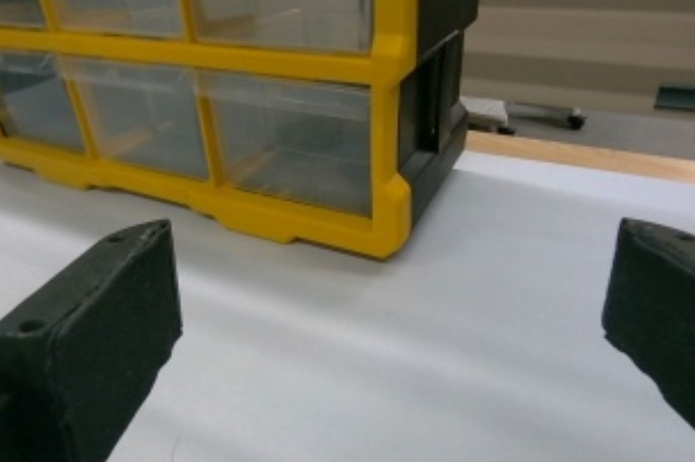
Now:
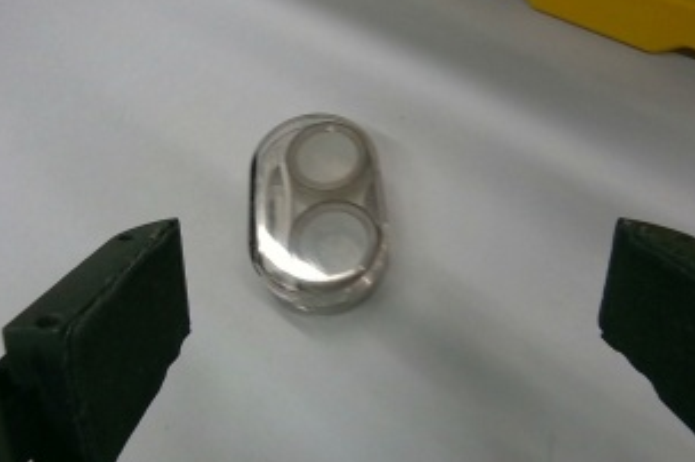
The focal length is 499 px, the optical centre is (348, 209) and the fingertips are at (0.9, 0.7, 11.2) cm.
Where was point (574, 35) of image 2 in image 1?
[247, 239]
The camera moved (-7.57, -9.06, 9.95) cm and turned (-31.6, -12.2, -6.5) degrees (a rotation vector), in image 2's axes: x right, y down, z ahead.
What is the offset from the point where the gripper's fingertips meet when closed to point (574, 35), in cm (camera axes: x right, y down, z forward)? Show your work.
Same point in image 1: (247, 239)
Lens distortion: small
Without the rotation = (247, 239) rotated by (31.6, 12.2, 6.5) degrees = (365, -63)
Parallax in x = 365 − 574 = -209 px
Pixels from centre = 365 − 348 = 17 px
Depth = (focal length × move right − pixels from centre × move ahead) / parallax = (499 × (-7.57) − 17 × 9.95) / (-209) = (-3777.43 − 169.15) / (-209) = -3946.58 / (-209) = 18.9 cm
Right of the camera = (x − centre x) × depth / focal length = (574 − 348) × 18.9 / 499 = 8.6 cm
Down from the camera = (y − centre y) × depth / focal length = (35 − 209) × 18.9 / 499 = -6.6 cm
Offset = (right, down, depth) − fingertips = (8.6, -6.6, 18.9) − (0.9, 0.7, 11.2) = (7.7, -7.3, 7.7) cm
Between the fingers? no
